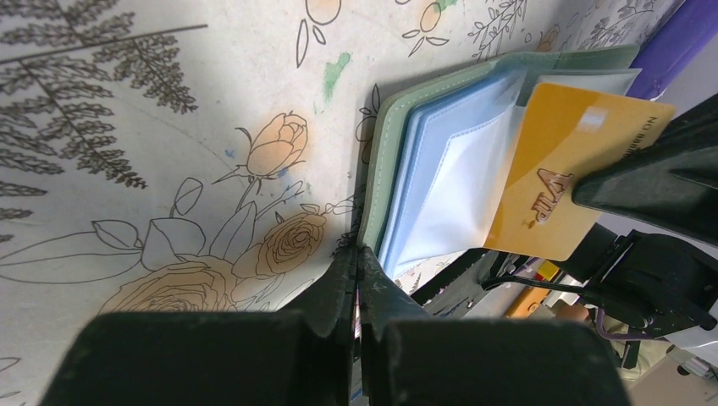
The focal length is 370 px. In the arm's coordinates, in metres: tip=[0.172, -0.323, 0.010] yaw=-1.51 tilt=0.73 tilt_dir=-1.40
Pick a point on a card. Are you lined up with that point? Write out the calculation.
Card: at (584, 126)
Spot straight below the gripper: (350, 248)
Offset right in the picture ≈ 0.090 m
Offset up in the picture ≈ 0.040 m
Picture right, in the arm's axes = (cos(yaw), sin(yaw)) = (cos(-1.51), sin(-1.51)) = (0.061, -0.998)
Picture up, in the arm's axes = (-sin(yaw), cos(yaw)) = (0.998, 0.061)
Move = offset right × picture right + offset up × picture up = 0.090 × (0.061, -0.998) + 0.040 × (0.998, 0.061) = (0.045, -0.087) m
Goal = tip + move = (0.172, -0.323) + (0.045, -0.087) = (0.217, -0.410) m
Distance to move = √(0.045² + (-0.087)²) = 0.098 m
Lined up (within 0.02 m)? 0.098 ≥ 0.02, so no
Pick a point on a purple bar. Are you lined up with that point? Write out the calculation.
Purple bar: at (689, 30)
Spot straight below the gripper: (350, 248)
Offset right in the picture ≈ 0.310 m
Offset up in the picture ≈ 0.019 m
Picture right, in the arm's axes = (cos(yaw), sin(yaw)) = (cos(-1.51), sin(-1.51)) = (0.061, -0.998)
Picture up, in the arm's axes = (-sin(yaw), cos(yaw)) = (0.998, 0.061)
Move = offset right × picture right + offset up × picture up = 0.310 × (0.061, -0.998) + 0.019 × (0.998, 0.061) = (0.038, -0.308) m
Goal = tip + move = (0.172, -0.323) + (0.038, -0.308) = (0.210, -0.631) m
Distance to move = √(0.038² + (-0.308)²) = 0.310 m
Lined up (within 0.02 m)? 0.310 ≥ 0.02, so no
